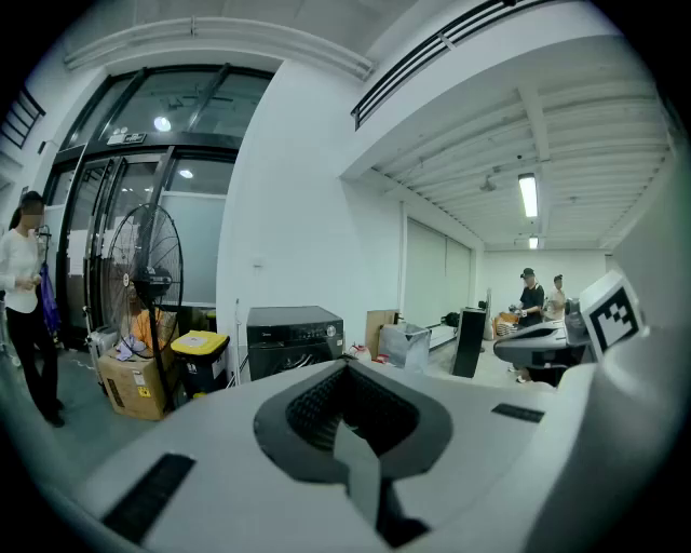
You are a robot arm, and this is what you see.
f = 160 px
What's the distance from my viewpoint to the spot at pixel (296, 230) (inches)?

63.7in

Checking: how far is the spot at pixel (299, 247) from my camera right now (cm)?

164.7cm

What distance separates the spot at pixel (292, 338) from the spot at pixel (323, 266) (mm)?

1033mm

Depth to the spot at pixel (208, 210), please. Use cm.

143.0cm

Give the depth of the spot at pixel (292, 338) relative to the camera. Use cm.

88.3cm

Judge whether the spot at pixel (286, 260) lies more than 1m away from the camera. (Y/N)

Y

